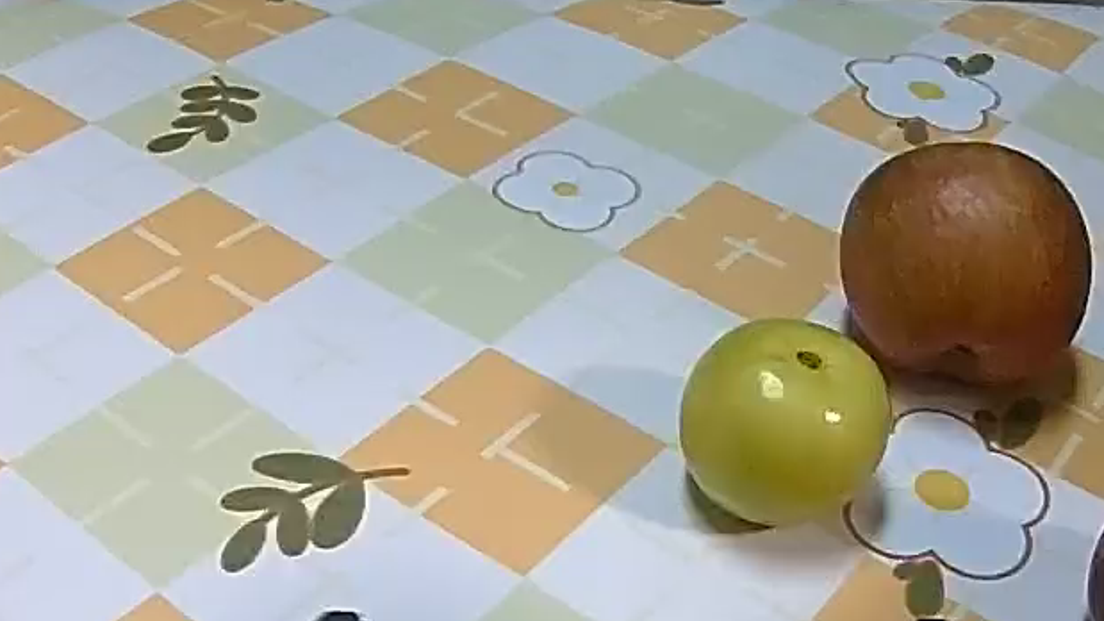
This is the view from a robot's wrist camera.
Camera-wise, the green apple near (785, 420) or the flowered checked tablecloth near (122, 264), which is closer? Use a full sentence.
Weighing the green apple near (785, 420) against the flowered checked tablecloth near (122, 264) for camera distance, the nearer is the green apple.
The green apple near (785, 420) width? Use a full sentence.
The real width of the green apple near (785, 420) is roughly 1.8 in.
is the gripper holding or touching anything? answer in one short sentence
it doesn't look like it's holding or touching anything in view.
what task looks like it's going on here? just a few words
maybe picking up fruit
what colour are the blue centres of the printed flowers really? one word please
yellow
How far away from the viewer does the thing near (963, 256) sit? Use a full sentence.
The picture puts the thing near (963, 256) at a depth of 12.2 in.
